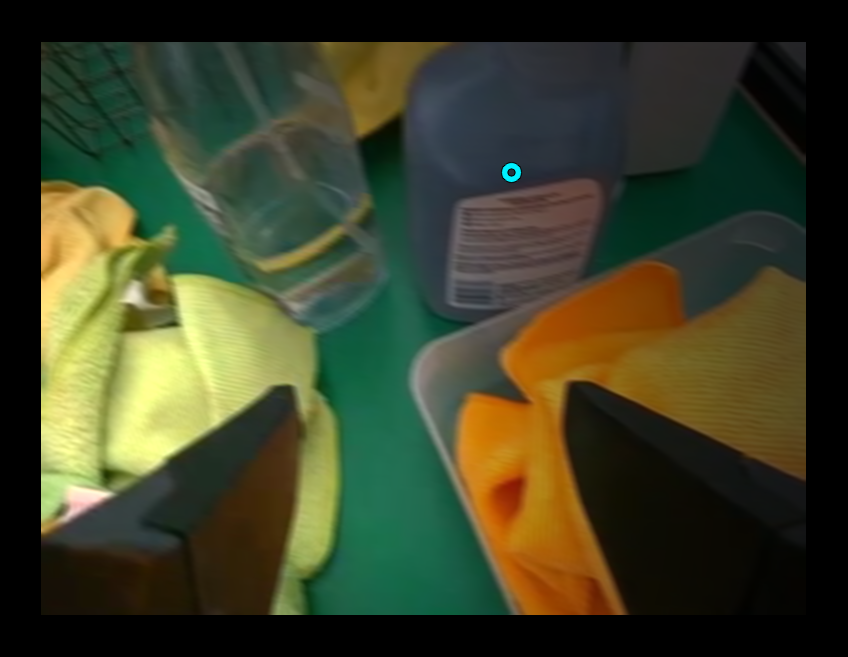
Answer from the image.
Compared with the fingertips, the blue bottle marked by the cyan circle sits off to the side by 44 mm right.
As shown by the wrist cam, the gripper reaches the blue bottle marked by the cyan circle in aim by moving up.
